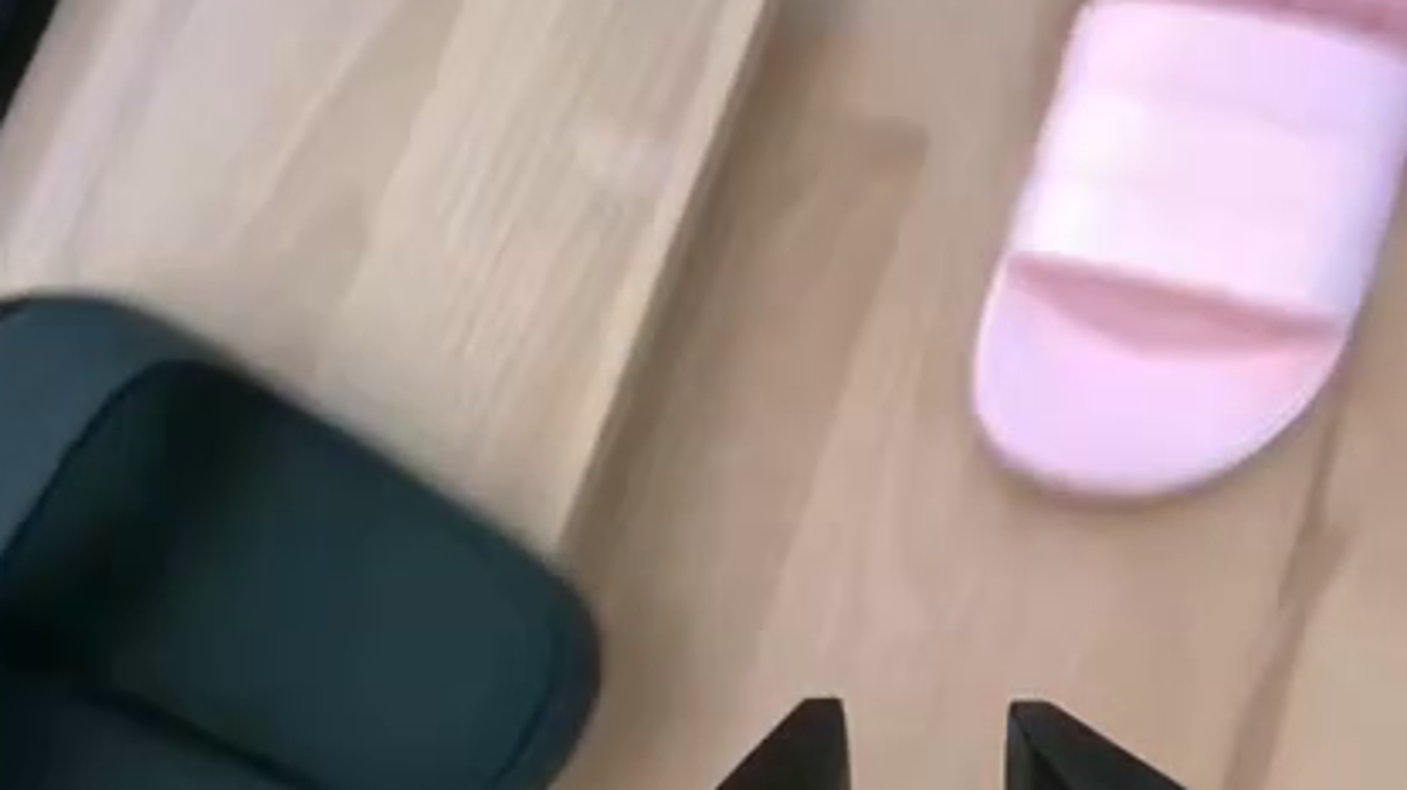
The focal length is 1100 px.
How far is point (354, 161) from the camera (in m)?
0.34
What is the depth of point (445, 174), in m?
0.33
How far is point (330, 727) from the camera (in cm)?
27.3
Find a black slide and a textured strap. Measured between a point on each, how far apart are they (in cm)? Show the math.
Black slide: at (174, 547), depth ≈ 28.5 cm
Textured strap: at (38, 384), depth ≈ 26.8 cm
Offset across the image ≈ 4.7 cm
Depth offset = 28.5 - 26.8 = 1.7 cm
Total distance = √(offset across the image² + depth offset²) = √(4.7² + 1.7²) = 5.0 cm
